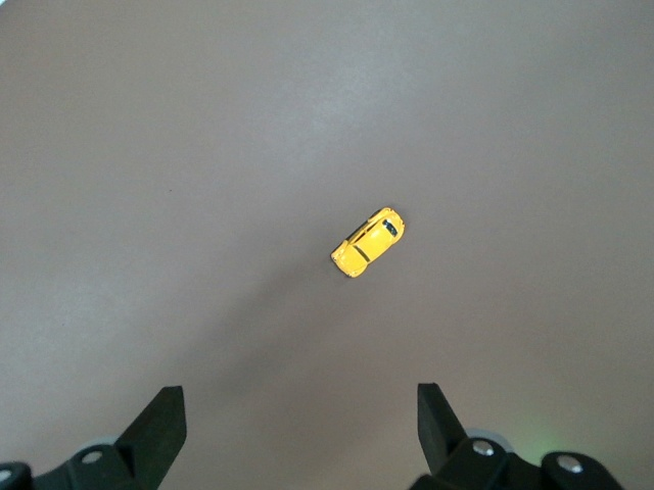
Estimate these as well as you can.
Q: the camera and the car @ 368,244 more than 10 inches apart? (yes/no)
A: Yes.
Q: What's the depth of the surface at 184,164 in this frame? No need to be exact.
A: 20 inches.
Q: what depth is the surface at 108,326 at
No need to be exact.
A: 22 inches.
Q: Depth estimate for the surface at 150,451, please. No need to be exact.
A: 5 inches.
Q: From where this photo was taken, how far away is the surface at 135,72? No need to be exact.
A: 20 inches.
